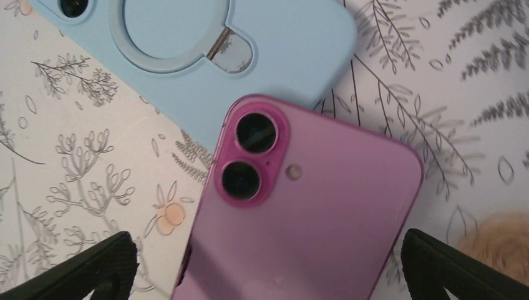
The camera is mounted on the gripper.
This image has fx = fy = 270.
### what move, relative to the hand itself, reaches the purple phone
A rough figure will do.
right 0.01 m, up 0.02 m and forward 0.01 m

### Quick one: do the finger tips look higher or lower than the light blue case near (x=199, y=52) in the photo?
lower

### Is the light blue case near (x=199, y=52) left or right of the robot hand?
left

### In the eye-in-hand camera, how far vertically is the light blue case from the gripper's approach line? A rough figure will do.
up 0.06 m

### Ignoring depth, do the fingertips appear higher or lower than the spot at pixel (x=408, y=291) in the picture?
higher

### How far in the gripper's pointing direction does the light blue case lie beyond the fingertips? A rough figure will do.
0.04 m

